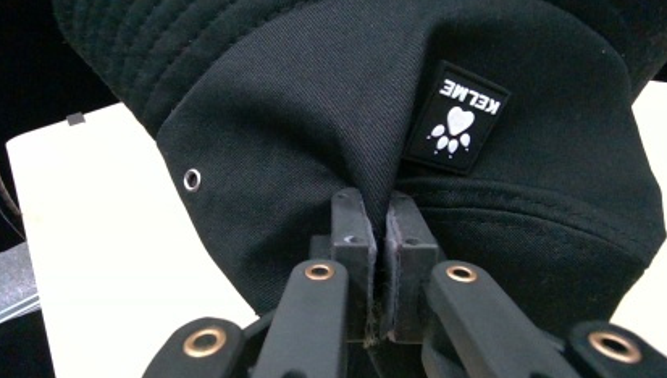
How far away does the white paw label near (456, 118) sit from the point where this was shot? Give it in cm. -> 9.8 cm.
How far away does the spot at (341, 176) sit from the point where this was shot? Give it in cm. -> 10.0 cm.
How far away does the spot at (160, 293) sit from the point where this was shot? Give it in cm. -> 23.4 cm.
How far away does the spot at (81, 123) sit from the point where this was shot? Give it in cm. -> 51.3 cm.
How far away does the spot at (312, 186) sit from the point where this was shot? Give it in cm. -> 9.9 cm.
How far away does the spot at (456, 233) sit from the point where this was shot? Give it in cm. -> 10.4 cm.
